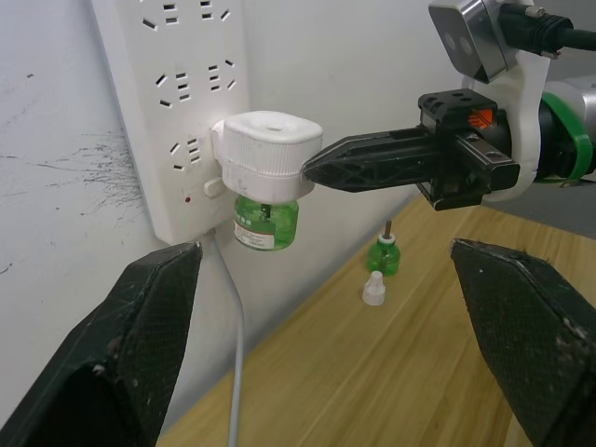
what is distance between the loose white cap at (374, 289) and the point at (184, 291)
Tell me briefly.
Around 32.0 cm, point to point.
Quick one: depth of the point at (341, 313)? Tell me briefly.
38.0 cm from the camera.
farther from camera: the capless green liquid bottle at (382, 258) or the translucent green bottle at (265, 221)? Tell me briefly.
The capless green liquid bottle, by depth.
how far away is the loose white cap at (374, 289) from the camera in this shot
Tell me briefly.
Around 38.4 cm.
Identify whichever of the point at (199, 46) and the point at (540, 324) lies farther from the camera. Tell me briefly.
The more distant is the point at (199, 46).
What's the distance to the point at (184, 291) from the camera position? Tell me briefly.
It's about 8.7 cm away.
